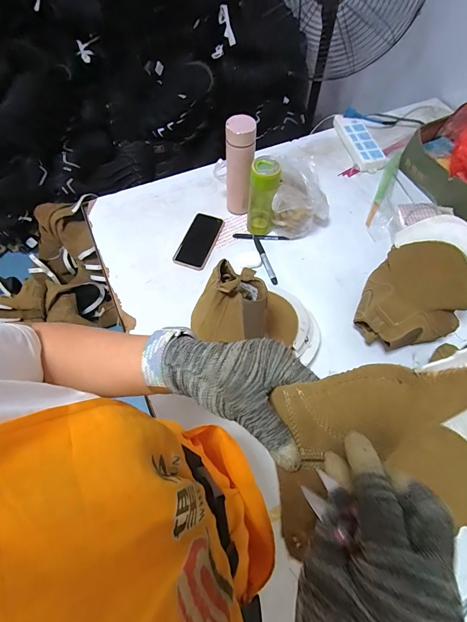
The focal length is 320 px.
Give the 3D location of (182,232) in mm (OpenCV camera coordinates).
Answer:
(-133, -203, 838)

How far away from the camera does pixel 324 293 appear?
2.458 feet

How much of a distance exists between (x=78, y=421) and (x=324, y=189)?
900 mm

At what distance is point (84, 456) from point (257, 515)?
29.1 cm

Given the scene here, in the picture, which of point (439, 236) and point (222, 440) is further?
point (439, 236)

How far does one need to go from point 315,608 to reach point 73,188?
174.0 centimetres

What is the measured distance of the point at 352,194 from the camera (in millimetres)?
927

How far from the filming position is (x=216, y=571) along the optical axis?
0.281 metres

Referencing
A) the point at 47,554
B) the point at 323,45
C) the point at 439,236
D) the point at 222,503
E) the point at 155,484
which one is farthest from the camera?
the point at 323,45

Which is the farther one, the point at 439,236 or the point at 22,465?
the point at 439,236

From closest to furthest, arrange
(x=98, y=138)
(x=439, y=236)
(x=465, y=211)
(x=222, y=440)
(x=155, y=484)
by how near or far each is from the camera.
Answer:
1. (x=155, y=484)
2. (x=222, y=440)
3. (x=439, y=236)
4. (x=465, y=211)
5. (x=98, y=138)

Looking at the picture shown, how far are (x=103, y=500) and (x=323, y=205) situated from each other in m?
0.781

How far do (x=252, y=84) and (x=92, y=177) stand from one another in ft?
3.049

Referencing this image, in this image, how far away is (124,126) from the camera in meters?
1.567

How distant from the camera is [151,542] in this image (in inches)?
8.85

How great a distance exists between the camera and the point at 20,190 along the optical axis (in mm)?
1462

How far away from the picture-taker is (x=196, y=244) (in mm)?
811

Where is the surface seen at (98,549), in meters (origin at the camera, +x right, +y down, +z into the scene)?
(-0.080, 0.141, 0.191)

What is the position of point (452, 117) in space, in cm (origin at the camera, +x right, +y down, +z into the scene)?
(61.0, -53.9, 90.1)

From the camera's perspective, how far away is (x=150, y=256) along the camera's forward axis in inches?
31.13

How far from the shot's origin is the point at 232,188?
2.632 feet

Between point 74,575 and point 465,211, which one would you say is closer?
point 74,575

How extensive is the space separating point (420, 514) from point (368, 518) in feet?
0.097
